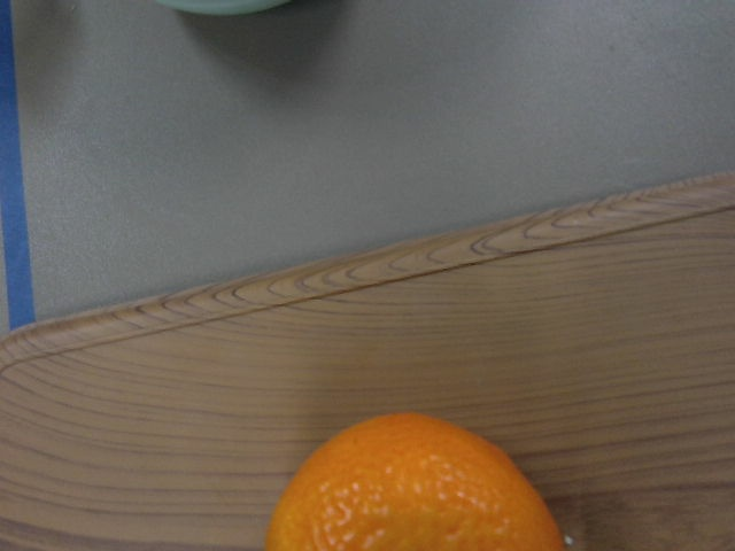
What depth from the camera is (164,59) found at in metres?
0.220

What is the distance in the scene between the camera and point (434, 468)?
4.75 inches

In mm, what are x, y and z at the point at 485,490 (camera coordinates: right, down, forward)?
(26, 47, 118)

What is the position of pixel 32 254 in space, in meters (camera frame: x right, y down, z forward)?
(-0.129, -0.009, 0.206)

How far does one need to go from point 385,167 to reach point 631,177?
8.7 centimetres

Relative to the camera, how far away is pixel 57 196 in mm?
210

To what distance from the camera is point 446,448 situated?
0.410 feet

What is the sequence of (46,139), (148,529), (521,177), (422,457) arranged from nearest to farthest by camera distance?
(422,457) → (148,529) → (521,177) → (46,139)

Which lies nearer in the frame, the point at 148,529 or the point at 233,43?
the point at 148,529

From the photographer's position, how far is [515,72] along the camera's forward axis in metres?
0.201

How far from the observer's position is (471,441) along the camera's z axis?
0.428 feet

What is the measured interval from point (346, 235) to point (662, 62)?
0.132 metres

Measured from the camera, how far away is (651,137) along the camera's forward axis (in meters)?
0.189

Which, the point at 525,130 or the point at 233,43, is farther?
the point at 233,43

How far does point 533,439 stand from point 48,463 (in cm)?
15.6

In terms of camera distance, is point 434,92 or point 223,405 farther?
point 434,92

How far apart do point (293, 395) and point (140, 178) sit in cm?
10.7

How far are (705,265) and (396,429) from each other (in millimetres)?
115

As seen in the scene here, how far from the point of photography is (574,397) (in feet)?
0.538

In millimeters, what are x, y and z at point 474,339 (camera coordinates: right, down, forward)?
(34, 19, 171)

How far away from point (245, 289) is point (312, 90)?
0.279 feet

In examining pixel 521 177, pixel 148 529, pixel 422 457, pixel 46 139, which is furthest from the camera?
pixel 46 139

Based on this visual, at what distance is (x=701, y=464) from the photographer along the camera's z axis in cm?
15.7
